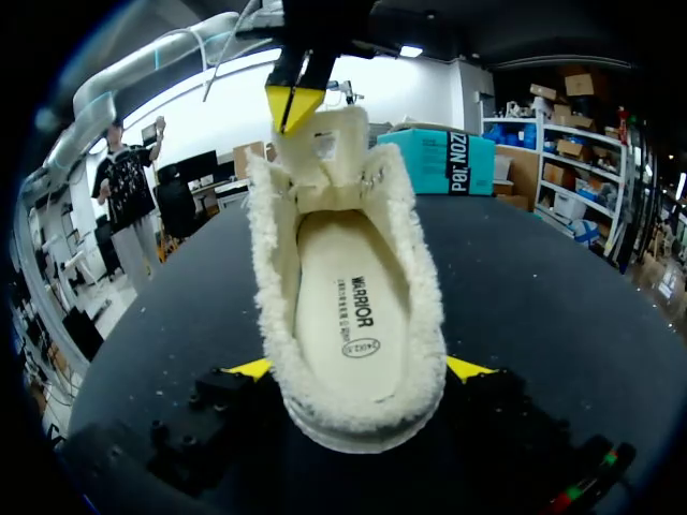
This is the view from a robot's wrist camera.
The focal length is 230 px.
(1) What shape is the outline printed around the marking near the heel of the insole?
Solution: It is an oval.
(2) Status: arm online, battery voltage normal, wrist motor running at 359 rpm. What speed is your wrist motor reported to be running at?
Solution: My wrist motor is reported to be running at 359 rpm.
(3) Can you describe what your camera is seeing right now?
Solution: A pale, fluffy-edged shoe is held by yellow-tipped grippers above a dark table, with a person, a robot arm and loaded shelves in the room behind.
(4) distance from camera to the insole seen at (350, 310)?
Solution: The camera is 11.1 centimeters from the insole seen at (350, 310).
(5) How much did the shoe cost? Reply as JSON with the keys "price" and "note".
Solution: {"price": null, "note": "The price of the shoe can't be told from the photo."}
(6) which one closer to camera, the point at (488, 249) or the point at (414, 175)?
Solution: It looks like the point at (488, 249) is nearer.
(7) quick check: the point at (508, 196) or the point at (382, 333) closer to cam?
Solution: The point at (382, 333) sits closer.
